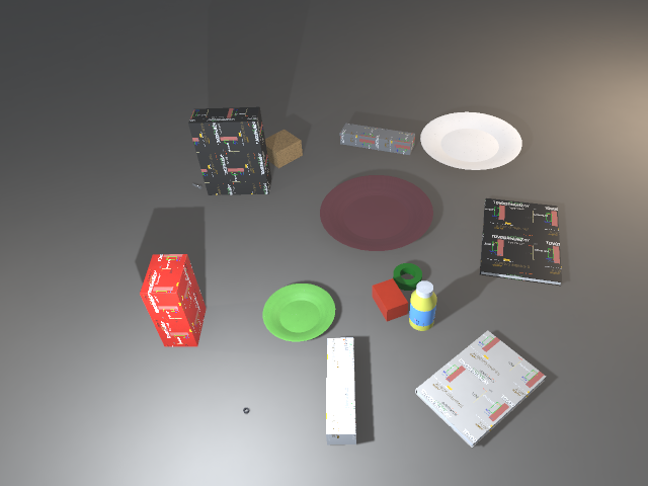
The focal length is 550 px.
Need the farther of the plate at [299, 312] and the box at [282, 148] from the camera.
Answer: the box
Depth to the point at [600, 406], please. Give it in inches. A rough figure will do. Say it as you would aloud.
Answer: thirty-six inches
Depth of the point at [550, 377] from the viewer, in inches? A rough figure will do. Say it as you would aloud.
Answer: thirty-eight inches
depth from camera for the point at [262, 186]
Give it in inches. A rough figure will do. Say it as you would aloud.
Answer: fifty-three inches
